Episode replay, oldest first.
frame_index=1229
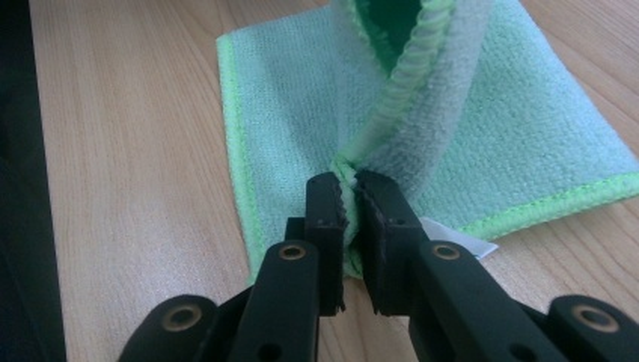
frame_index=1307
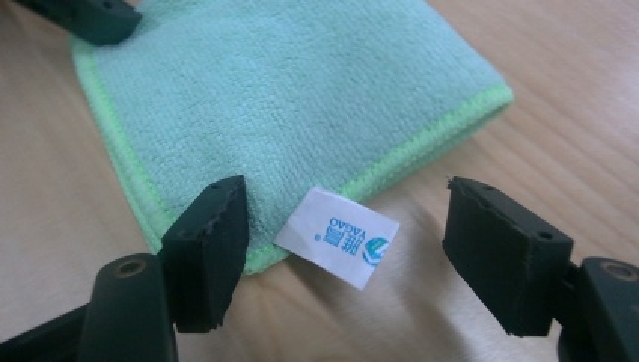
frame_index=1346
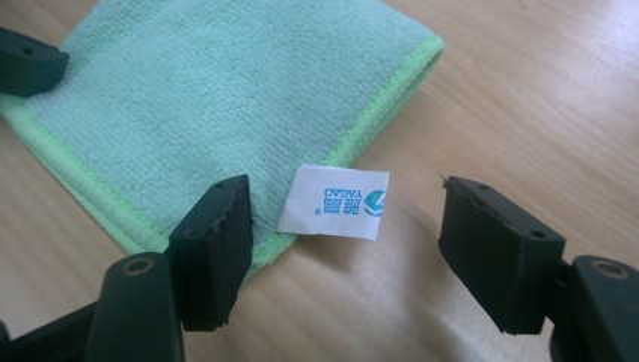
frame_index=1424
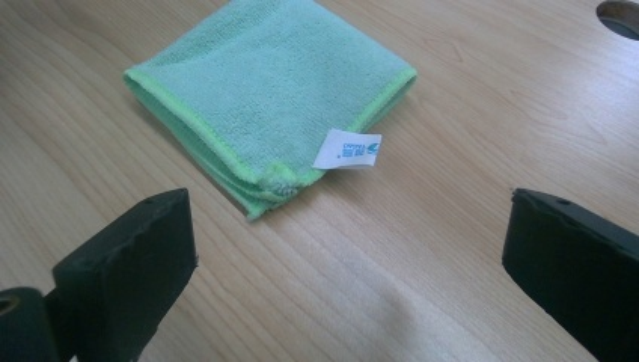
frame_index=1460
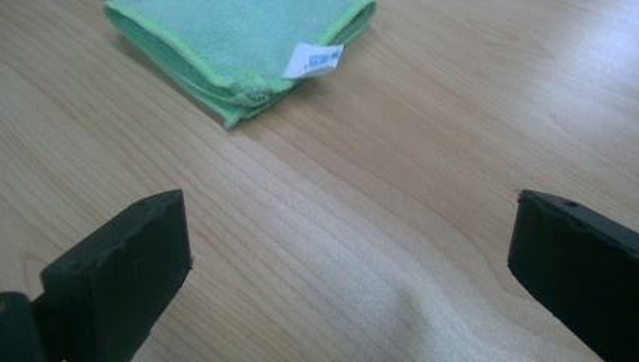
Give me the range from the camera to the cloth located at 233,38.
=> 7.2 inches, roughly.
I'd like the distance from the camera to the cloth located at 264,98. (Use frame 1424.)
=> That's 6.9 inches.
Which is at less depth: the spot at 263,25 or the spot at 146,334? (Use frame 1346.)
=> The spot at 146,334 is nearer.
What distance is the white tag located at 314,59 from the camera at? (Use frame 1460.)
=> 7.0 inches from the camera.
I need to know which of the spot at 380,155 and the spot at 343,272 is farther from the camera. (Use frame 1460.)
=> The spot at 380,155, by depth.
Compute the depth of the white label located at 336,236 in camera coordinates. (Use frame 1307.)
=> About 3.5 inches.
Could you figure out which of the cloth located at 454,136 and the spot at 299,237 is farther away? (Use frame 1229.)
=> My answer is the cloth located at 454,136.
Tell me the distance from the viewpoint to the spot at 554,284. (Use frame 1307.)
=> Approximately 2.6 inches.
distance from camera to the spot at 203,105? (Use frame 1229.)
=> Its depth is about 6.1 inches.
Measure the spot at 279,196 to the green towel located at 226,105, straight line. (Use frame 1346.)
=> Around 1.4 inches.
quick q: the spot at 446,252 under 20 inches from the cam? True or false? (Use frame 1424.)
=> True.
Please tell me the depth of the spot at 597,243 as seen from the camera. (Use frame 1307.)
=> Estimated at 4.4 inches.
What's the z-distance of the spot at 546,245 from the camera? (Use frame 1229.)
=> Looks like 4.3 inches.
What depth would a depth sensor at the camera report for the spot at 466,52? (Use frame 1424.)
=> Estimated at 9.1 inches.
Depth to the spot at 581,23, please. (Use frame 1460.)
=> The camera is 9.1 inches from the spot at 581,23.
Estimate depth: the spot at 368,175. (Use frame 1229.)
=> 3.7 inches from the camera.
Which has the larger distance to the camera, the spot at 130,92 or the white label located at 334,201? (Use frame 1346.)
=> Probably the spot at 130,92.
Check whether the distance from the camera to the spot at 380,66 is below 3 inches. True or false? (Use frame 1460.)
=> False.
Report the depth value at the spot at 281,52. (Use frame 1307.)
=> Somewhere near 4.6 inches.
